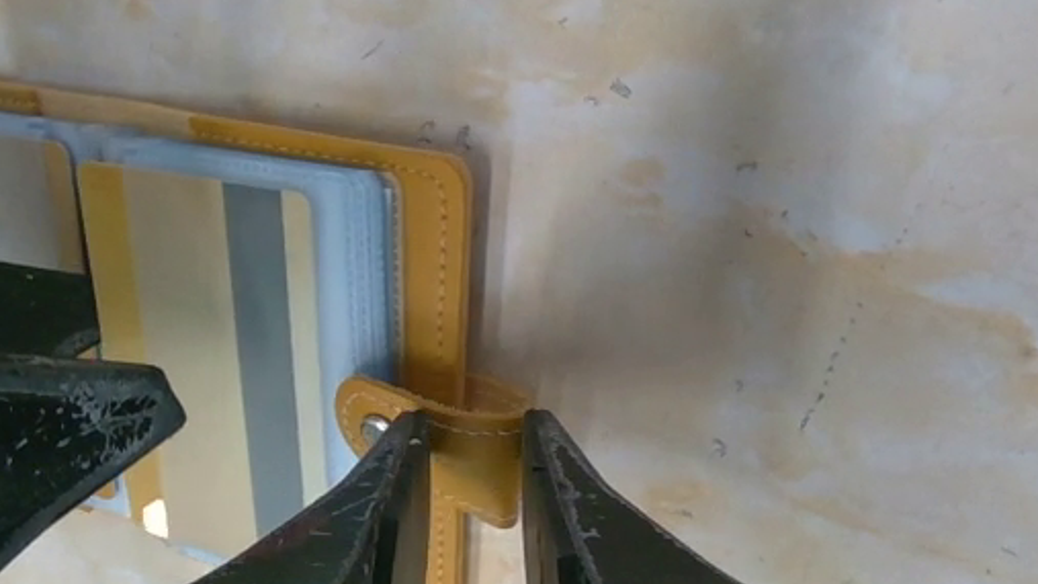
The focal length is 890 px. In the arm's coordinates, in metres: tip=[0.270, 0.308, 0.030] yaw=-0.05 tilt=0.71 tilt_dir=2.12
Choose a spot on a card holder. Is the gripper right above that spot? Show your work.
Card holder: pixel (471, 406)
Where the gripper would land: (484, 420)
Error right in the picture ≈ -0.006 m
Error up in the picture ≈ -0.001 m
Picture right, in the arm's axes = (cos(yaw), sin(yaw)) = (cos(-0.05), sin(-0.05)) = (0.999, -0.050)
Picture up, in the arm's axes = (-sin(yaw), cos(yaw)) = (0.050, 0.999)
Move = error right × picture right + error up × picture up = -0.006 × (0.999, -0.050) + (-0.001) × (0.050, 0.999) = (-0.006, -0.001) m
Goal = tip + move = (0.270, 0.308) + (-0.006, -0.001) = (0.264, 0.307) m
Distance to move = √((-0.006)² + (-0.001)²) = 0.006 m
Lined up (within 0.02 m)? 0.006 < 0.02, so yes
